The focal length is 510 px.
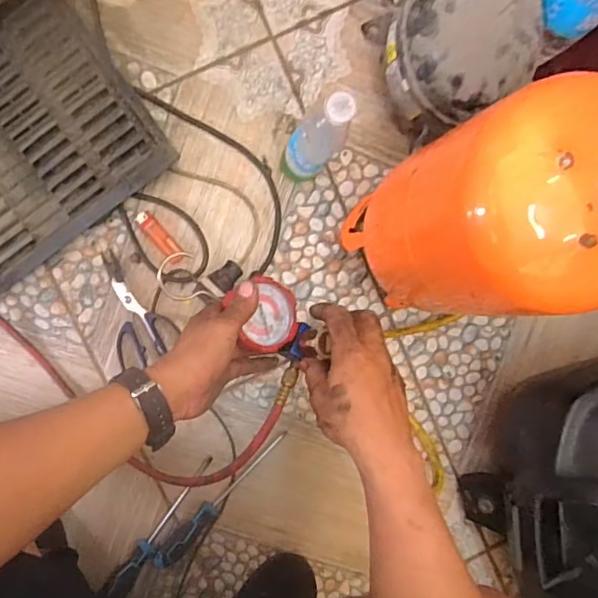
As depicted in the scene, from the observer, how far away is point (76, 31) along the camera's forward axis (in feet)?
2.127

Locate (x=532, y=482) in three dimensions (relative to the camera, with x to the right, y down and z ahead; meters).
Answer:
(0.271, 0.221, 0.629)

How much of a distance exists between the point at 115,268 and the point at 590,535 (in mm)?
656

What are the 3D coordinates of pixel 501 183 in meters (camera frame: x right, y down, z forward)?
(0.150, -0.084, 0.436)

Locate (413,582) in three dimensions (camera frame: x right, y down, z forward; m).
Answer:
(0.080, 0.203, 0.358)

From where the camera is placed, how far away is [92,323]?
66.3 cm

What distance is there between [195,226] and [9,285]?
0.843ft

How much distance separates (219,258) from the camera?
70.7 centimetres

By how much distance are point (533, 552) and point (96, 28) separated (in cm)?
83.1

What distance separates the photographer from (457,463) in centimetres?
78.1

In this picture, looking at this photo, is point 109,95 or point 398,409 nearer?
point 398,409

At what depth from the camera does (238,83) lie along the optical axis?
2.351 ft

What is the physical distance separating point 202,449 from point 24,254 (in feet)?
1.144

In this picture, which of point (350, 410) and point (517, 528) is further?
point (517, 528)

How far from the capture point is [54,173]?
630 millimetres

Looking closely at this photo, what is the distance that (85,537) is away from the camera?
0.641m

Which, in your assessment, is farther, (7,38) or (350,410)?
(7,38)

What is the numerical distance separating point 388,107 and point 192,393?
0.511m

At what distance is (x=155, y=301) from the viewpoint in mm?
680

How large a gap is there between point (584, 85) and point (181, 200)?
450mm

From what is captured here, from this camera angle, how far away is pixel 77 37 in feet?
2.125
